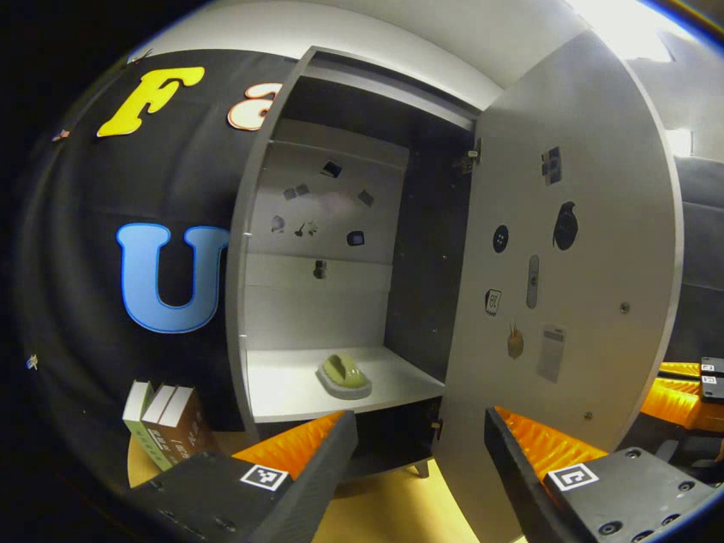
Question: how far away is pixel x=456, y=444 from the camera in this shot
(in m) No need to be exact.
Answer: 0.38 meters

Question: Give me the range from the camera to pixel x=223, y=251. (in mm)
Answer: 668 millimeters

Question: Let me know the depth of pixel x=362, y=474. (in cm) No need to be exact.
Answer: 39 centimeters

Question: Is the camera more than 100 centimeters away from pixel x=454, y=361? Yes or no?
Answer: No

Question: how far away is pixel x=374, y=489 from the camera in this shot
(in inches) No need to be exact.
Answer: 17 inches

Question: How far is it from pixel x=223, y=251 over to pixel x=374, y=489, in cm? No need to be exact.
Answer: 76 centimeters

